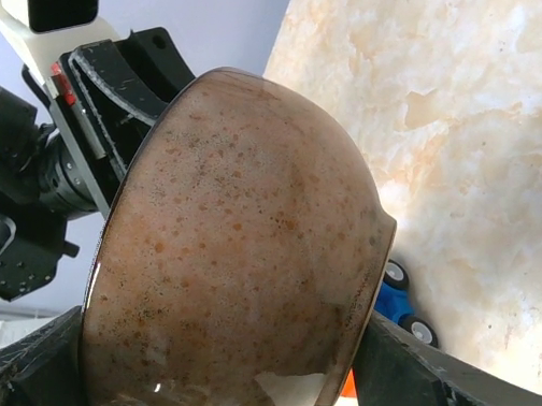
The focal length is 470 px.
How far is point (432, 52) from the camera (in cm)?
33.0
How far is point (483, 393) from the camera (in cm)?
7.9
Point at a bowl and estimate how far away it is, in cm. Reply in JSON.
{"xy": [248, 233], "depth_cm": 10.6}
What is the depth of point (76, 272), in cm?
77.7
